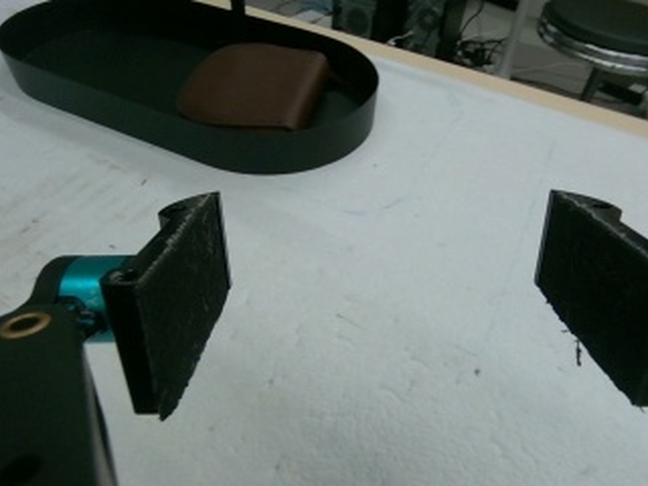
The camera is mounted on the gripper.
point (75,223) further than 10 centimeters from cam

yes

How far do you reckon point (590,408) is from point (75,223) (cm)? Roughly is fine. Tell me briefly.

The real-world distance between point (590,408) and point (75,223) is approximately 26 centimeters.

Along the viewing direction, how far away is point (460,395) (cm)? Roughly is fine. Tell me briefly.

The depth of point (460,395) is 18 centimeters.

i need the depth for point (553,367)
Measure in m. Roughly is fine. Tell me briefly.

Relative to the camera, point (553,367) sits at a depth of 0.19 meters.

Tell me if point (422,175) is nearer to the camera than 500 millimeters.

yes

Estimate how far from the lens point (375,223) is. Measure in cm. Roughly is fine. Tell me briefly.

Seen from the camera, point (375,223) lies at a depth of 25 centimeters.

